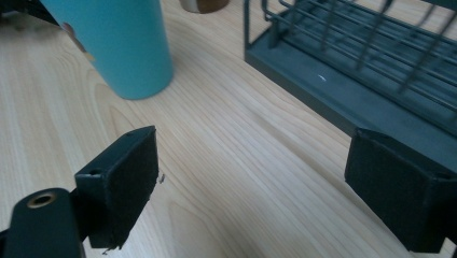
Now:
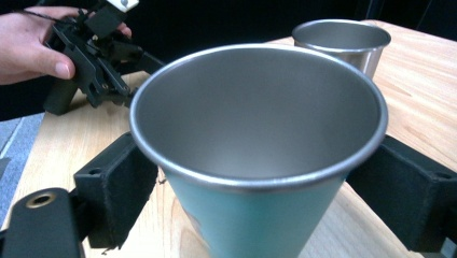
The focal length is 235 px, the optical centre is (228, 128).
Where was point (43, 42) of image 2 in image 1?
out of view
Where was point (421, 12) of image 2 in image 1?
out of view
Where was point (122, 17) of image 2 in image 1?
out of view
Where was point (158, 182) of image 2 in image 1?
[74, 64]
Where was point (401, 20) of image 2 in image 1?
out of view
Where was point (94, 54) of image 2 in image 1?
out of view
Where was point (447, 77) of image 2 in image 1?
out of view
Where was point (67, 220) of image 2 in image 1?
on the gripper
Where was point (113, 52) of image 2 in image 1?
out of view
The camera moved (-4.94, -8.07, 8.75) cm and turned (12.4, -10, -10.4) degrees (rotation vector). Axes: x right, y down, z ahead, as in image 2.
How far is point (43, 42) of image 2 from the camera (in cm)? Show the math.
Same point in image 1: out of view, so can't triangulate
Estimated depth ≈ 21.8 cm
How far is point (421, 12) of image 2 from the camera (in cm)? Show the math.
Same point in image 1: out of view, so can't triangulate
Estimated depth ≈ 106.4 cm
